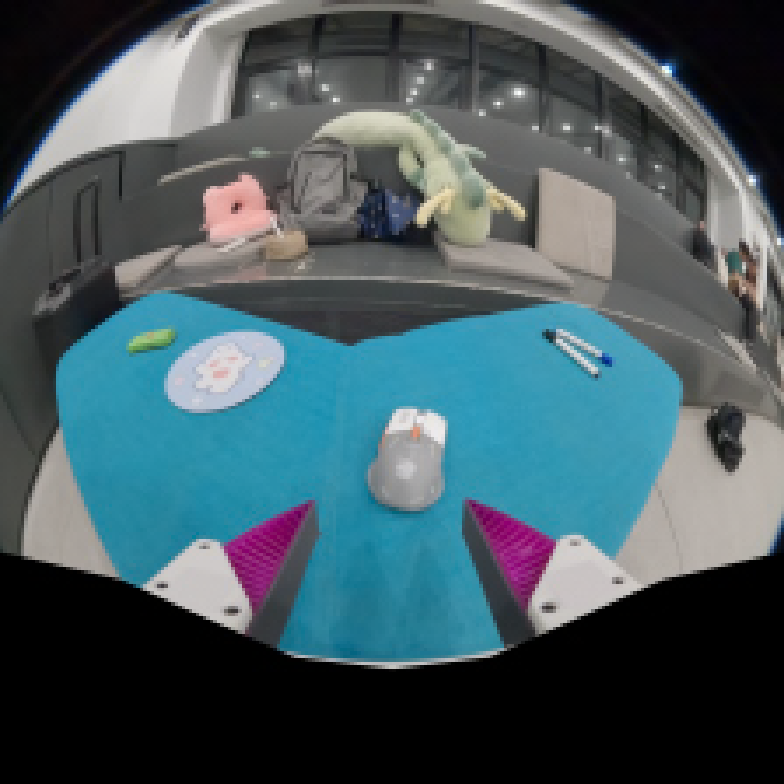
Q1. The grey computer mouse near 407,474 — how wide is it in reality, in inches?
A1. 2.2

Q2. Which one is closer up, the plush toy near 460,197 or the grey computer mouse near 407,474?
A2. grey computer mouse

